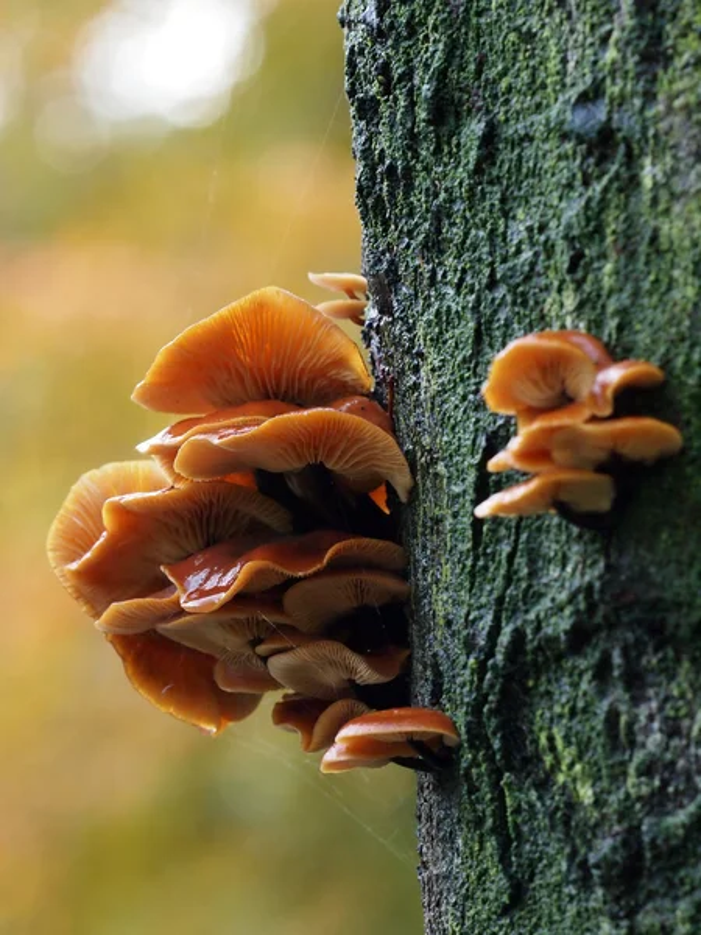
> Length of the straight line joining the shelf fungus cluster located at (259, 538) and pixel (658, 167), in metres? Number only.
0.131
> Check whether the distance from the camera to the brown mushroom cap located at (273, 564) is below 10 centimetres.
nope
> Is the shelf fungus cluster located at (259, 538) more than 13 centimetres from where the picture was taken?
yep
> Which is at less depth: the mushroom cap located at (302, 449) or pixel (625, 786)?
pixel (625, 786)
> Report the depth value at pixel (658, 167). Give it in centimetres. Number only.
24.3
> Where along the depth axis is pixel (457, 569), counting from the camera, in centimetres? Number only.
28.2
